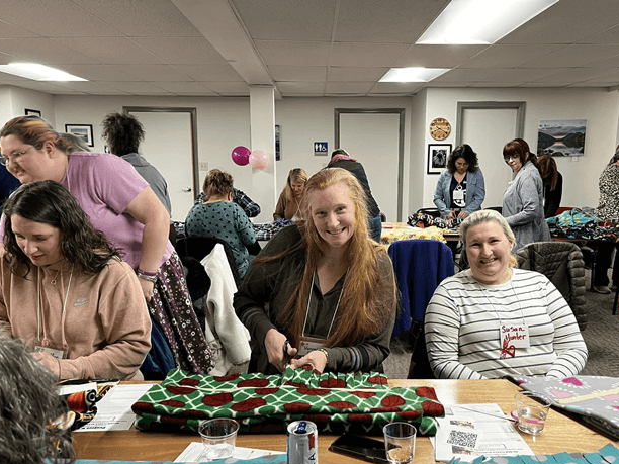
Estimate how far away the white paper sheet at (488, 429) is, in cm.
127.4
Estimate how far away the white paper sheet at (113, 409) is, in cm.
141.1
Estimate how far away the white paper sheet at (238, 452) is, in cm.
117.8
